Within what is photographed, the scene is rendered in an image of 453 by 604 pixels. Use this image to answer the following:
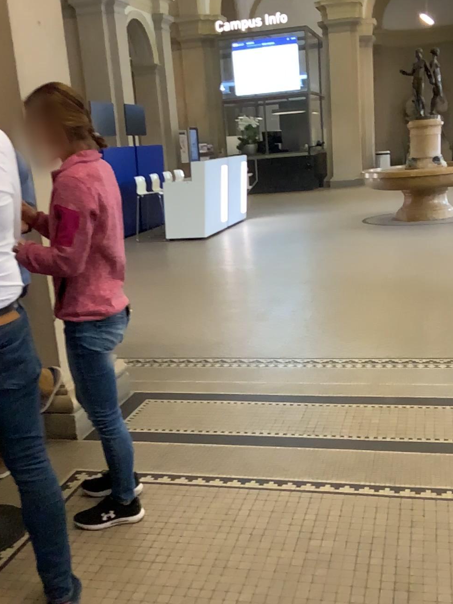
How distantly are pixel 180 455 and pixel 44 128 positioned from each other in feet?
5.50

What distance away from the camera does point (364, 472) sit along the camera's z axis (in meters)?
3.13

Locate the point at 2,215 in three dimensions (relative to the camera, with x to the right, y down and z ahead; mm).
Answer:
(-613, -236, 2045)

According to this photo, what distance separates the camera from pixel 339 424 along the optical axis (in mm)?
3682

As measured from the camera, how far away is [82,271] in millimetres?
2557

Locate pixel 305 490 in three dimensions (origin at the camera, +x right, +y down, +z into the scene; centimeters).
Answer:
(33, 78, 305)

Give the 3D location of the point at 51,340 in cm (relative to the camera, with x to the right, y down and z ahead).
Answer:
(-93, 21, 393)

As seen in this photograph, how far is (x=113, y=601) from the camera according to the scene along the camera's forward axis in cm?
236

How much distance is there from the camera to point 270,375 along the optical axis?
449 centimetres

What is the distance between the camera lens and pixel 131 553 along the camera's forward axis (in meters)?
2.65

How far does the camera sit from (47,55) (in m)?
3.59

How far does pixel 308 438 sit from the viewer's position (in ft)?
11.7

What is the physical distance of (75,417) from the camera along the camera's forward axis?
3607mm
